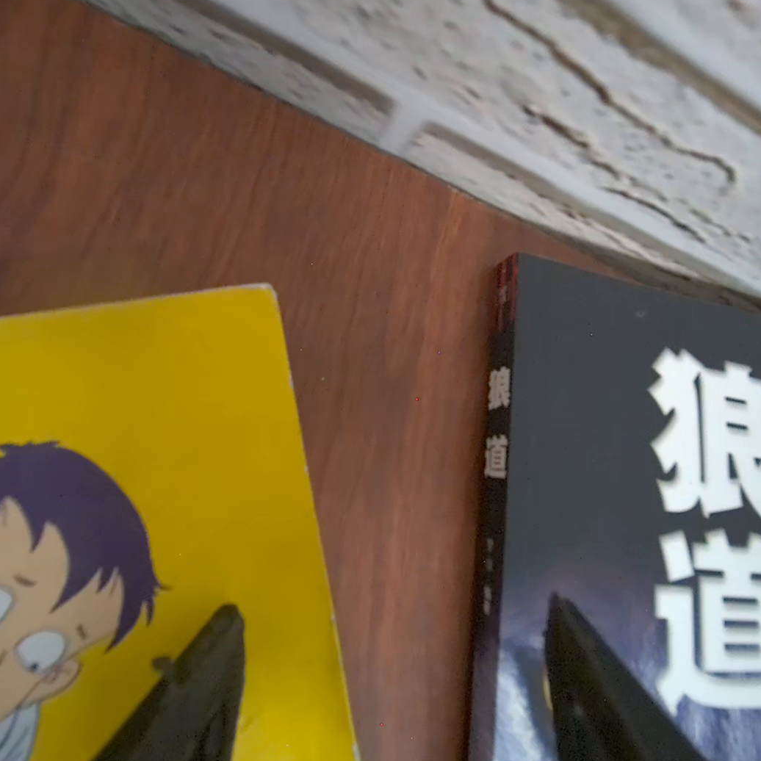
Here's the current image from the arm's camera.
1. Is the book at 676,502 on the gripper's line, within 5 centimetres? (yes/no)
No.
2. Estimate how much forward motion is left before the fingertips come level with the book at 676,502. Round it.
5 centimetres.
